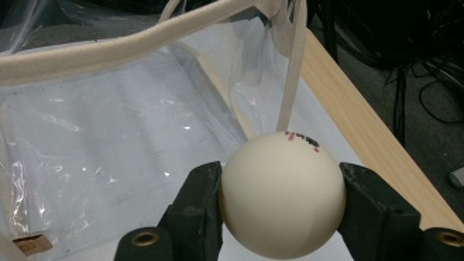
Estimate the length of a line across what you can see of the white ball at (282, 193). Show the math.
Actual size ≈ 3.7 cm
Edges: (282, 131), (282, 258)
Size in the image = 258 − 131 = 127 px
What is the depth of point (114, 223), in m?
0.290
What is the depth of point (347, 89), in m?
0.482
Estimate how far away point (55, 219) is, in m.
0.281
